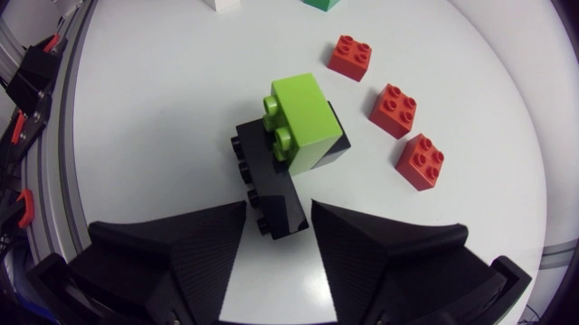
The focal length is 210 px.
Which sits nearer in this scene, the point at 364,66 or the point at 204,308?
the point at 204,308

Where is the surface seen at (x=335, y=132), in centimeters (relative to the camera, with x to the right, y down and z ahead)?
(2.1, -0.8, 7.8)

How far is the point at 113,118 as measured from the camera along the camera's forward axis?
137 millimetres

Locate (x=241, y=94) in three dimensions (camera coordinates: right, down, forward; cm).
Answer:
(-3.1, -4.4, 15.1)

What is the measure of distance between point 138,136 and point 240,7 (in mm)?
174

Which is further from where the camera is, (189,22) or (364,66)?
(189,22)

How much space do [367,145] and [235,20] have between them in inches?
7.02

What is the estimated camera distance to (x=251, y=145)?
105 millimetres

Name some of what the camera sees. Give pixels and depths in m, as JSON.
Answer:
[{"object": "longer black brick", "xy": [270, 195], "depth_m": 0.099}, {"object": "lime brick", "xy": [303, 122], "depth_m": 0.078}]

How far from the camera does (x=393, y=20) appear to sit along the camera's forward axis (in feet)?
0.696

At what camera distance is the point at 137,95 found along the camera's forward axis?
5.72 inches

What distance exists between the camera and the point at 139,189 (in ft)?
0.402

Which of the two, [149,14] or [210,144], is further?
[149,14]

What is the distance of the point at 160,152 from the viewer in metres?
0.132

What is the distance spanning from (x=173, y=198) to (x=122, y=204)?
47 millimetres

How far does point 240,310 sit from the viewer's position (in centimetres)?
10.4

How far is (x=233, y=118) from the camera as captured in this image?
145 millimetres

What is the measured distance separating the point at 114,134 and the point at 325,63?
195 millimetres
